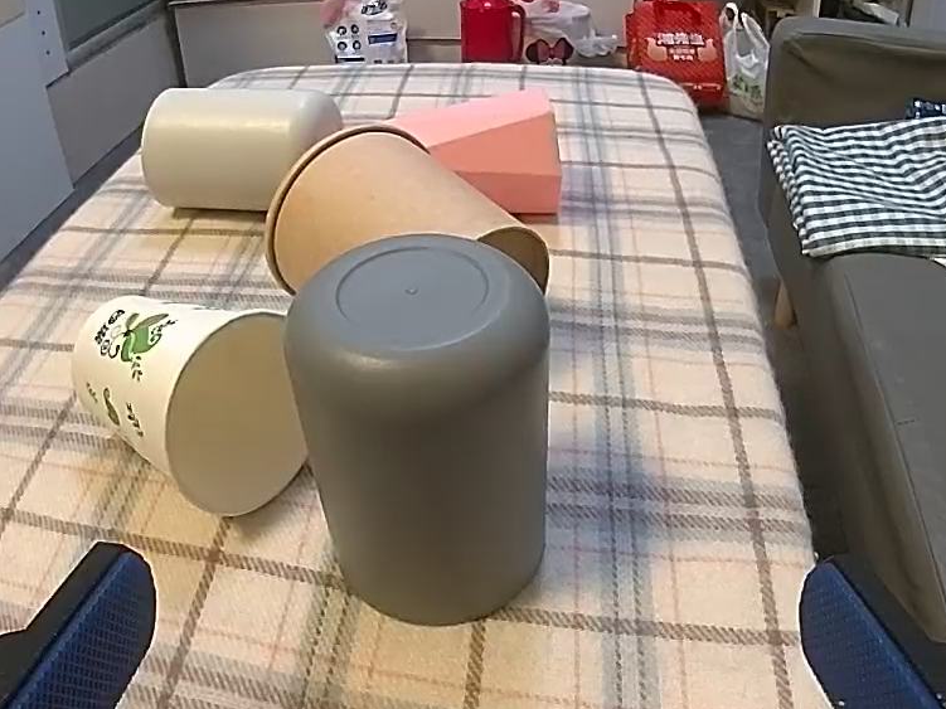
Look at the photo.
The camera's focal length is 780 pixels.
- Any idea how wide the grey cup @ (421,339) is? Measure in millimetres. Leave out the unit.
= 63
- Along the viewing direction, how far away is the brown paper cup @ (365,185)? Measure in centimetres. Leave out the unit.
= 29.3
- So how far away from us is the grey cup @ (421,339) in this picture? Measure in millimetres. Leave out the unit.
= 179
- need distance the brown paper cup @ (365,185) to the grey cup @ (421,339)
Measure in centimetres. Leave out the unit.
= 13.1
